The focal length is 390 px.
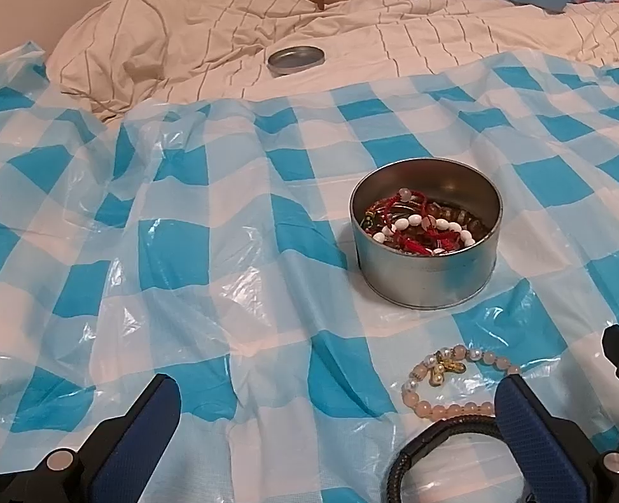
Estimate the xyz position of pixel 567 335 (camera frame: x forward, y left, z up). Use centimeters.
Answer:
(19.1, -15.2, -4.9)

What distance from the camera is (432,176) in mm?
273

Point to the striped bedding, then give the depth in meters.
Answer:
[210, 20], 0.760 meters

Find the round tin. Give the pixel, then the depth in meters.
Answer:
(425, 233), 0.245 meters

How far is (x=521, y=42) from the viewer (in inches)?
23.65

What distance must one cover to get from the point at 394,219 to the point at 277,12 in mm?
797

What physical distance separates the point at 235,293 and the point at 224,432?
0.094 metres

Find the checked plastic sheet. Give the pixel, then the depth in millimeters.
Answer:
(222, 263), 265 millimeters

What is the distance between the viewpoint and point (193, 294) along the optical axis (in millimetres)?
253

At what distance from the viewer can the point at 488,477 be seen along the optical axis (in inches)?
5.81

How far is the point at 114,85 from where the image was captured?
592mm

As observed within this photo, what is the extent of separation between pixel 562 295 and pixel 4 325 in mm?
377

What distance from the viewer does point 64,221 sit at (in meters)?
0.313

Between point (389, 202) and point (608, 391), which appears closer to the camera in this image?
point (608, 391)

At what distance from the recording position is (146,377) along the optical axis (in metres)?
0.228

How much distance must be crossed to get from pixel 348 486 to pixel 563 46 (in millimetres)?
862

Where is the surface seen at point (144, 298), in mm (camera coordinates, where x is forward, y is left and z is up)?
(250, 113, -31)

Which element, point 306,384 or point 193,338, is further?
point 193,338

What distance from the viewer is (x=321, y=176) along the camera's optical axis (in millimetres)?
344

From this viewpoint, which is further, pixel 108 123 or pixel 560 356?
pixel 108 123
